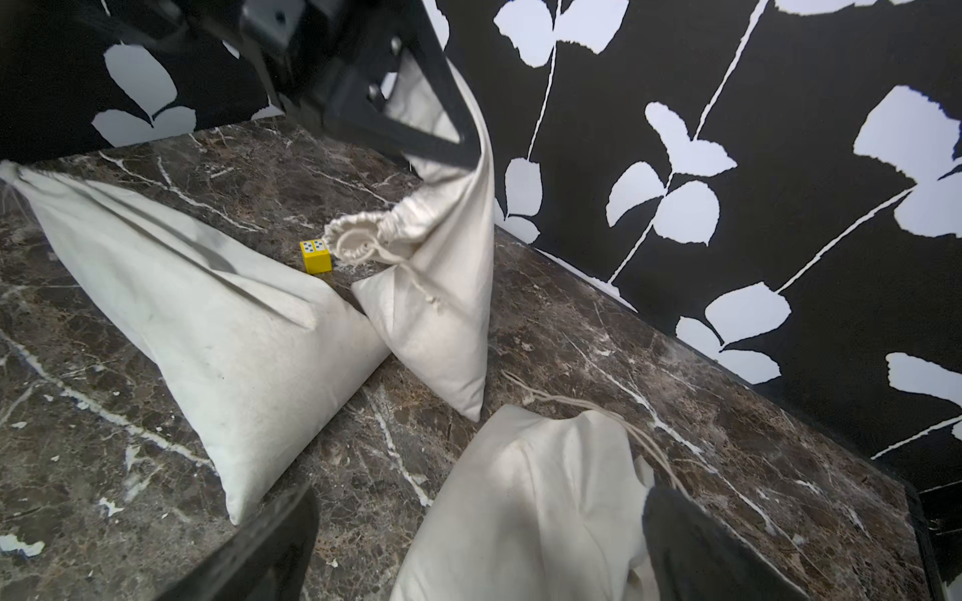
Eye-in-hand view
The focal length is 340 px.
Q1. Is the drawstring at (639, 434) less than 0.5 metres from the gripper's fingertips? Reply YES or NO.
A1. YES

Q2. What depth would a depth sensor at the camera report for the small yellow cube? Measure in m.
A2. approximately 0.415 metres

Q3. In this picture, the small yellow cube is left of the gripper or right?
A3. left

